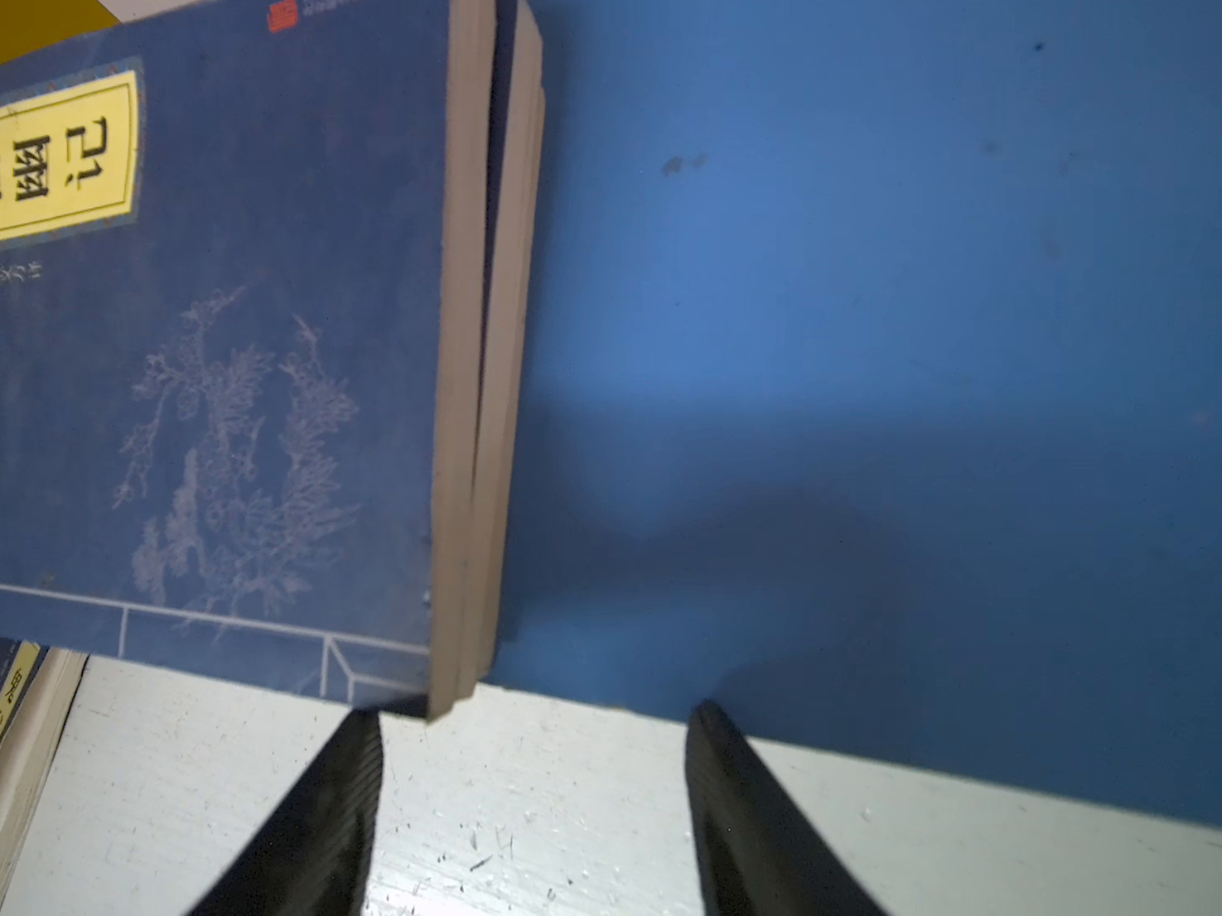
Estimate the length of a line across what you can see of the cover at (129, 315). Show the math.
Real size ≈ 12.9 cm
Opposite edges: (120, 656), (138, 22)
Apparent size = sqrt((138 - 120)^2 + (656 - 22)^2) = 634 px
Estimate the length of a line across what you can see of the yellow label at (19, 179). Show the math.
Real size ≈ 3.3 cm
Opposite edges: (3, 105), (32, 235)
Apparent size = sqrt((32 - 3)^2 + (235 - 105)^2) = 133 px
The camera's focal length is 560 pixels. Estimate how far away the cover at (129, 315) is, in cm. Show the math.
Depth = focal length * real size / apparent size = 560 * 12.9 / 634 = 11.4 cm
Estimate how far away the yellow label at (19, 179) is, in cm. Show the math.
Depth = focal length * real size / apparent size = 560 * 3.3 / 133 = 13.9 cm
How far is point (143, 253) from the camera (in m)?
0.122
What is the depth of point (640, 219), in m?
0.125
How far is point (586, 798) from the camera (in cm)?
22.7
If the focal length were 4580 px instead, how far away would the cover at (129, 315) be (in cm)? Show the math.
Depth = focal length * real size / apparent size = 4580 * 12.9 / 634 = 93.2 cm
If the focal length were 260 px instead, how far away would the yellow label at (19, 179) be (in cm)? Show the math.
Depth = focal length * real size / apparent size = 260 * 3.3 / 133 = 6.5 cm
